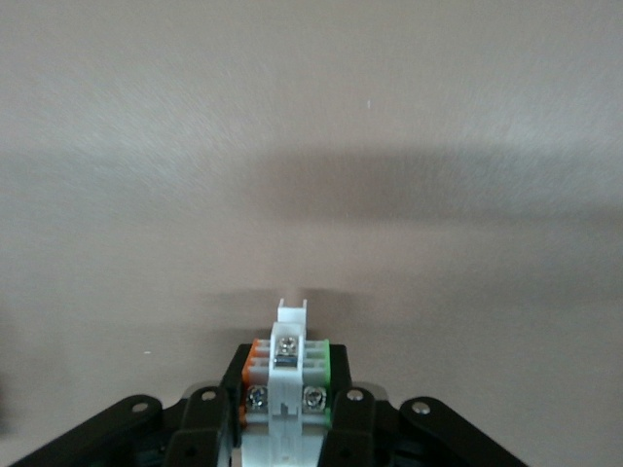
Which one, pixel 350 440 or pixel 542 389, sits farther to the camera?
pixel 542 389

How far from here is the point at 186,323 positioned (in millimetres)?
172

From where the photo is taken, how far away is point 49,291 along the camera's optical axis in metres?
0.168

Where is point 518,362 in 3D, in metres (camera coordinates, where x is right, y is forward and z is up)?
(0.097, 0.178, -0.059)

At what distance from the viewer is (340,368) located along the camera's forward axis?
13.9 centimetres

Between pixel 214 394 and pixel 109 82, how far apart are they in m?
0.128

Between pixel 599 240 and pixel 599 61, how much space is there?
0.075 m

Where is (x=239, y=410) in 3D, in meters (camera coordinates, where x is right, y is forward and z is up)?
(-0.025, 0.127, -0.059)

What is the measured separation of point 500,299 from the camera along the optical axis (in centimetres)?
17.2

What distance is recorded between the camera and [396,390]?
0.590ft

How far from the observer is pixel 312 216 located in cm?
16.3

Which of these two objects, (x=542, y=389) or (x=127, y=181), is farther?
(x=542, y=389)

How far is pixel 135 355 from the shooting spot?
0.175m

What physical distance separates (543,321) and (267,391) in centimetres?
13.2

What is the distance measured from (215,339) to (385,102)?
0.128m

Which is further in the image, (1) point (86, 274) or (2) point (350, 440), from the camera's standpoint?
(1) point (86, 274)

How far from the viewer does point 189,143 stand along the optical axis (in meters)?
0.157
